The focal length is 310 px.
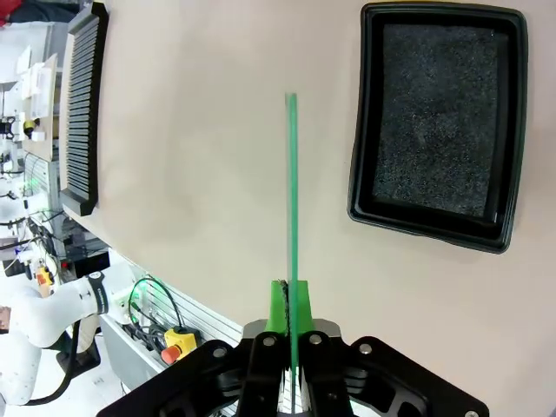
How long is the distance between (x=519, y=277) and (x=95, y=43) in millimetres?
795

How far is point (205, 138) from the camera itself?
15.49 inches

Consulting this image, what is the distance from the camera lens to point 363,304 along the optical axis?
0.306 m

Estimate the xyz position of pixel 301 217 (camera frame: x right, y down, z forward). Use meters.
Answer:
(0.024, 0.002, 0.330)

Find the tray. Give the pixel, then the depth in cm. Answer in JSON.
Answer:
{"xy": [439, 122], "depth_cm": 22.3}

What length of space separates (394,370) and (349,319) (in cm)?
24.1

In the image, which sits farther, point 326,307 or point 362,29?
point 326,307

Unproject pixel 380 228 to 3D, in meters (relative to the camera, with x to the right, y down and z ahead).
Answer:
(0.095, 0.013, 0.282)

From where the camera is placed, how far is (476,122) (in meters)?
0.205

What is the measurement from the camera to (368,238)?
29.0cm

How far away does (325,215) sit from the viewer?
313 mm

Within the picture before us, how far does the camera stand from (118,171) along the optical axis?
548 millimetres

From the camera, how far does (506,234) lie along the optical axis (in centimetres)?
19.1

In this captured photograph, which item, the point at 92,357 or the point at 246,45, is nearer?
the point at 246,45

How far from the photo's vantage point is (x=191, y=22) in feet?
1.223

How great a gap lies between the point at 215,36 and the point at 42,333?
2.494ft

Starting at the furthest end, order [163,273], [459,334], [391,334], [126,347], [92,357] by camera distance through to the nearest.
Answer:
1. [92,357]
2. [126,347]
3. [163,273]
4. [391,334]
5. [459,334]

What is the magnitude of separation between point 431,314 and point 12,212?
6.514 feet

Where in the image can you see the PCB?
(291, 200)
